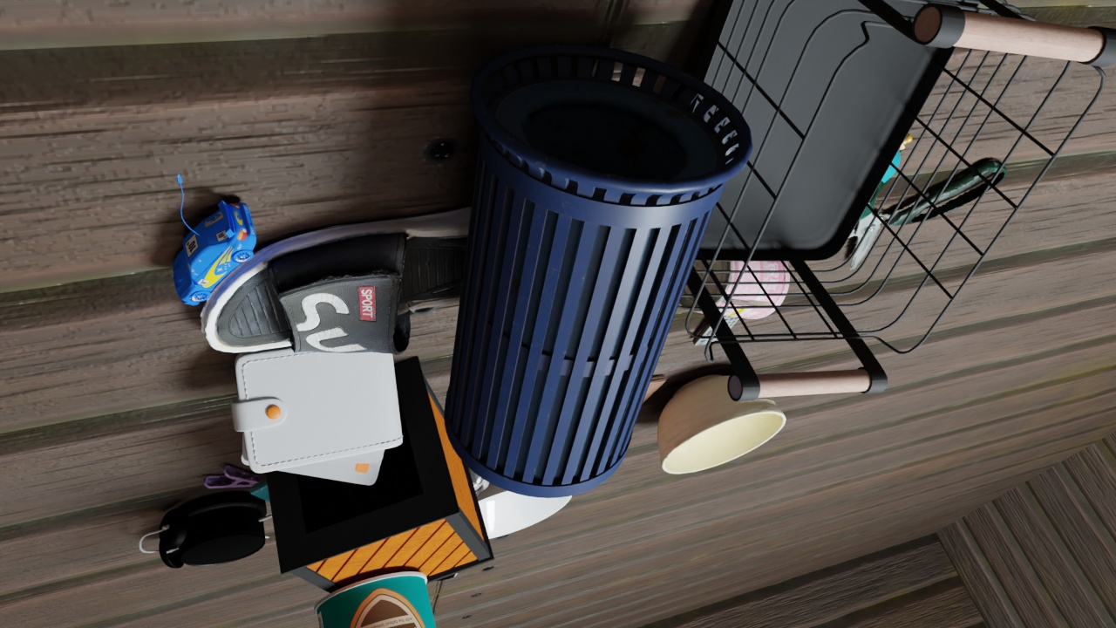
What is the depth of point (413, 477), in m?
0.64
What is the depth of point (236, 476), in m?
0.74
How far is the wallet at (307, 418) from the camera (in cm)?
59.7
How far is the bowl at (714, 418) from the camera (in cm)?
92.6
